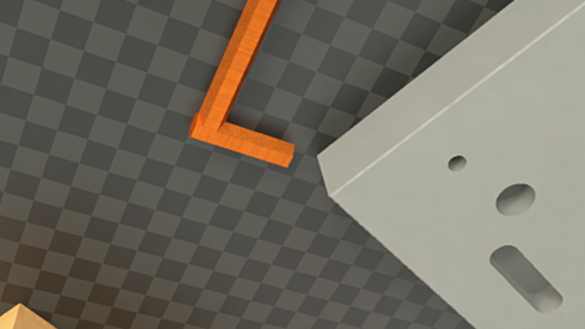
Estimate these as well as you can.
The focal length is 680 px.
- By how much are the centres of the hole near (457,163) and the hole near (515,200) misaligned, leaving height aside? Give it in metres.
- 0.02 meters.
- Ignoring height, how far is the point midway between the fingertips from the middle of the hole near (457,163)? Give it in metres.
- 0.05 meters.
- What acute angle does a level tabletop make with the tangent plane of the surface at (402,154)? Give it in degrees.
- 0 degrees.
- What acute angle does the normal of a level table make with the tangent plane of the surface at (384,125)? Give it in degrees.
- 0 degrees.
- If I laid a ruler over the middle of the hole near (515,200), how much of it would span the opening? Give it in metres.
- 0.01 meters.
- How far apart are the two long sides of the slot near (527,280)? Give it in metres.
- 0.01 meters.
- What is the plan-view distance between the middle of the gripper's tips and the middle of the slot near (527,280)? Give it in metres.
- 0.10 meters.
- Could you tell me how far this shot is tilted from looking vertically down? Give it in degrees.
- 34 degrees.
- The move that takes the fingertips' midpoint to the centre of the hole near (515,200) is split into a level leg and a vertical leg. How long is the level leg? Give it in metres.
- 0.07 meters.
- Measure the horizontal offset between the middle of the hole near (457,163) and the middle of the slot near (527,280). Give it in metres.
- 0.05 meters.
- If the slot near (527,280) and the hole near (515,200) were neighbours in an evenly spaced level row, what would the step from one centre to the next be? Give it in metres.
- 0.03 meters.
